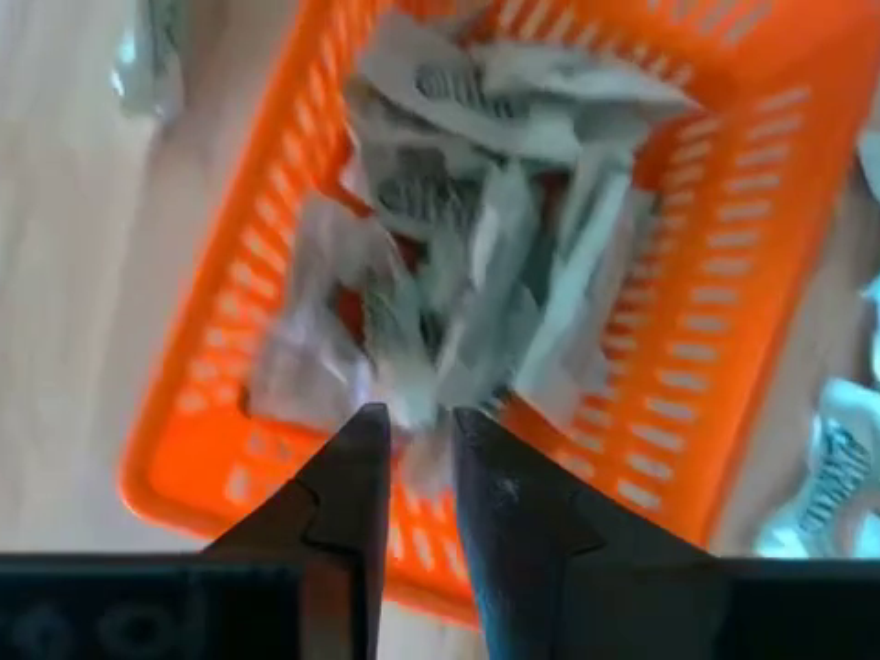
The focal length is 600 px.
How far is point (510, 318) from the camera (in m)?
0.151
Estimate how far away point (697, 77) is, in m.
0.162
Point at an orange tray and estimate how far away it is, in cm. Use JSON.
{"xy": [774, 57], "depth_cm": 14.8}
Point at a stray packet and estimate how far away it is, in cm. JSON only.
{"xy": [415, 65], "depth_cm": 15.0}
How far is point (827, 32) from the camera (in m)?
0.136
